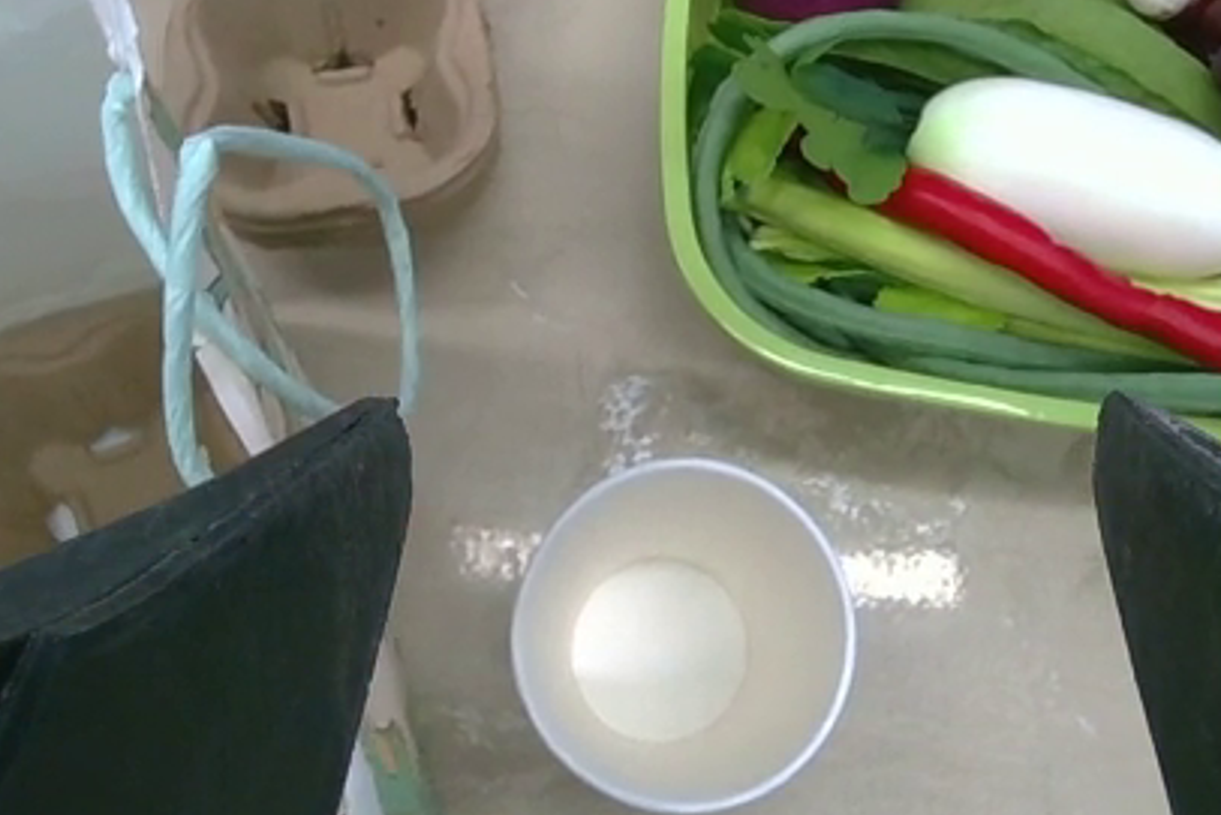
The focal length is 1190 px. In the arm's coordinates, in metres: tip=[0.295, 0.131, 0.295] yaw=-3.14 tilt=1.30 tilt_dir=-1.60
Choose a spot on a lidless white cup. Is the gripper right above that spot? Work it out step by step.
Lidless white cup: pixel (681, 627)
Where the gripper would land: (663, 665)
Offset right in the image ≈ 0.006 m
Offset up in the image ≈ 0.013 m
Image right, in the arm's axes = (cos(yaw), sin(yaw)) = (cos(-3.14), sin(-3.14)) = (-1.000, -0.002)
Image up, in the arm's axes = (-sin(yaw), cos(yaw)) = (0.002, -1.000)
Move = offset right · image right + offset up · image up = 0.006 · (-1.000, -0.002) + 0.013 · (0.002, -1.000) = (-0.006, -0.013) m
New position = tip + move = (0.295, 0.131) + (-0.006, -0.013) = (0.289, 0.118) m
Length of the move = √((-0.006)² + (-0.013)²) = 0.014 m
Lined up (within 0.02 m)? 0.014 < 0.02, so yes
